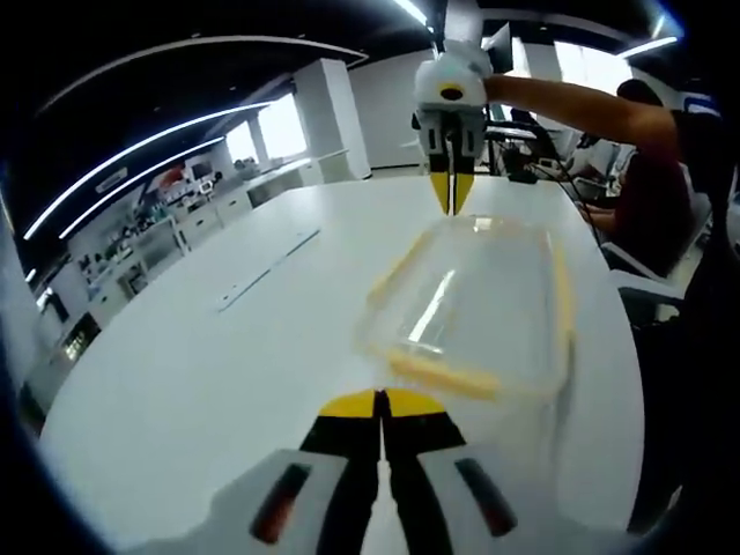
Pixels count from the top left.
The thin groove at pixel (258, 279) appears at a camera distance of 16.5 in.
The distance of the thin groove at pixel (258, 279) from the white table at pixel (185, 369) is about 8.6 in.
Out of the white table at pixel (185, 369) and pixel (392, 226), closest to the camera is the white table at pixel (185, 369).
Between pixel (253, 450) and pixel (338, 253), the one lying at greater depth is pixel (338, 253).
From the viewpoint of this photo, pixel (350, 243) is 17.7 in away.
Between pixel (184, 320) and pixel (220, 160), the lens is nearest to pixel (184, 320).
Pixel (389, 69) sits 143.7 in from the camera.
